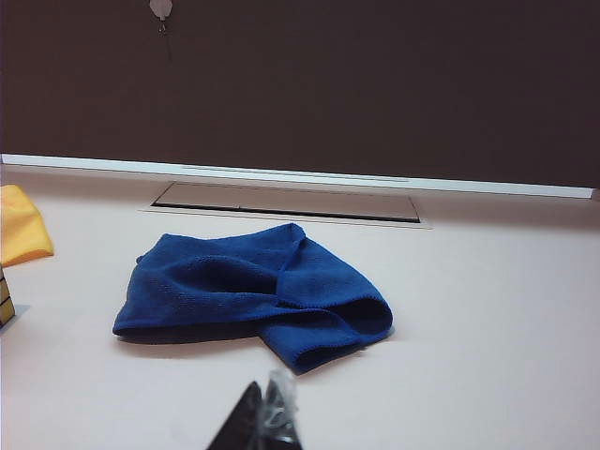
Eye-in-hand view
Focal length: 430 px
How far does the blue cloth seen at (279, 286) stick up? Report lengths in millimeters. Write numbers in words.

Forty-nine millimetres

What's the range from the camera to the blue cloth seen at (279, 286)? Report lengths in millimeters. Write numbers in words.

Three hundred seventy-two millimetres

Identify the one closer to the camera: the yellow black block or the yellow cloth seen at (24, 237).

The yellow black block

